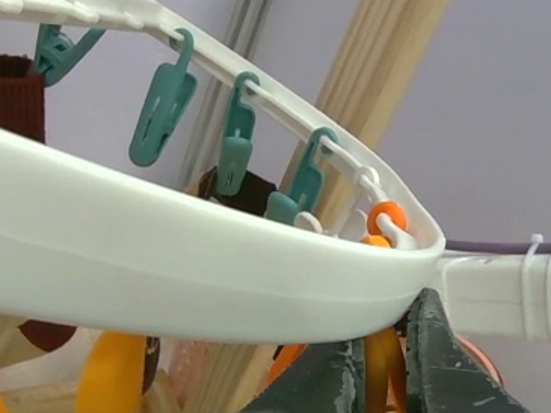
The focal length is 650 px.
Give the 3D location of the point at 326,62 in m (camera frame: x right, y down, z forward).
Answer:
(0.065, -0.177, 0.809)

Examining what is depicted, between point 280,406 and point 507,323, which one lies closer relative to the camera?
point 280,406

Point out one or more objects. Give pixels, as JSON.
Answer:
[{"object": "orange clip", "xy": [387, 379]}]

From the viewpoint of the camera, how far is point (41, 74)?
379mm

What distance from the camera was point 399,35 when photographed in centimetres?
32.0

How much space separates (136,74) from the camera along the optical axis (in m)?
0.816

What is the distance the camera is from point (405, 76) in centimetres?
32.8

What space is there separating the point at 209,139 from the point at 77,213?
34.26 inches

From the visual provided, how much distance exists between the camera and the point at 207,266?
0.286ft

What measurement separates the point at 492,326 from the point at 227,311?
345 mm

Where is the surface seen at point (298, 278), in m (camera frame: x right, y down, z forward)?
(0.004, 0.011, 0.098)

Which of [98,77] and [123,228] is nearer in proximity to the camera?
[123,228]

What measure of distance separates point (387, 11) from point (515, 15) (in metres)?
0.387

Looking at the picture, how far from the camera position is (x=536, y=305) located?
0.374m

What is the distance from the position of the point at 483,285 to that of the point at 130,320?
0.347 metres

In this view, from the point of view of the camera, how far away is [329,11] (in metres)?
0.792

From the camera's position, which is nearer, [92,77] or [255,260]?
[255,260]

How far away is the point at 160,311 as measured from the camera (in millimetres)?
86
